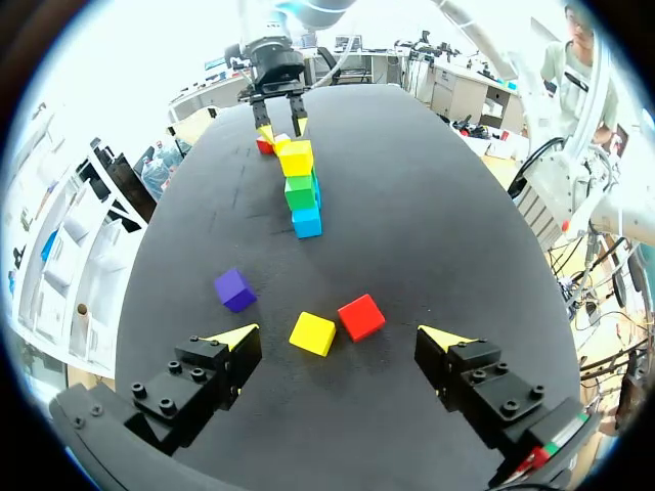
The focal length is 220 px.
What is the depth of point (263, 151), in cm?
37.4
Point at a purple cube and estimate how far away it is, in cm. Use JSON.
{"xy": [233, 289], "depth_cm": 19.6}
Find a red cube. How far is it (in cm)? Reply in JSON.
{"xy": [360, 316], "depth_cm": 17.8}
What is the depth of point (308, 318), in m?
0.179
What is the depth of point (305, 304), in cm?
21.5
